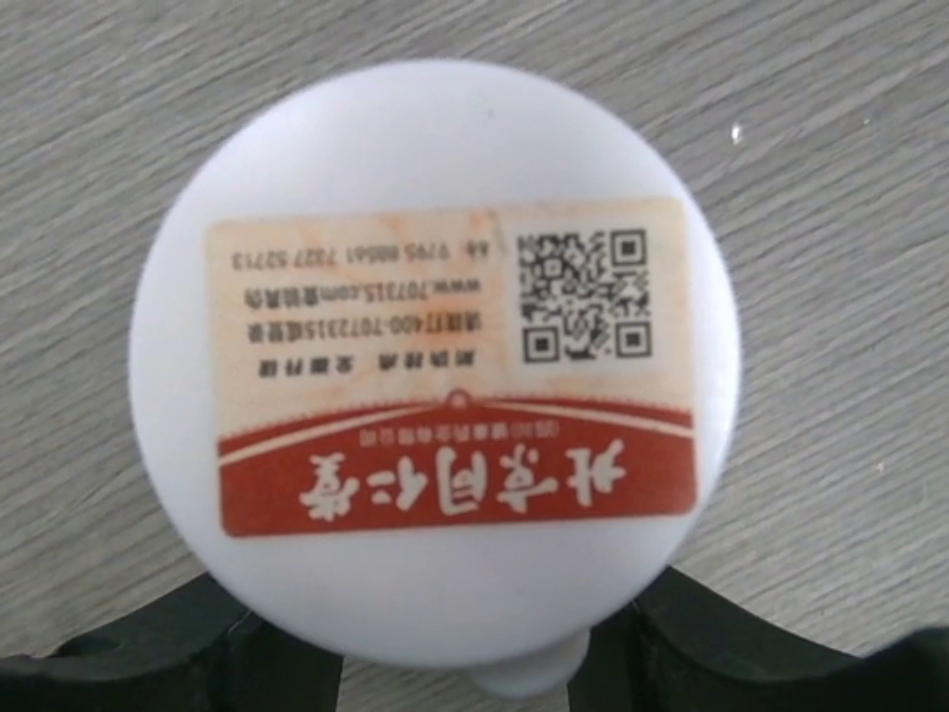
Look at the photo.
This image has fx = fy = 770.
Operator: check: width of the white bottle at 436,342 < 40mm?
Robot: no
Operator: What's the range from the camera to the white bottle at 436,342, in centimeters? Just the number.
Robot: 7.1
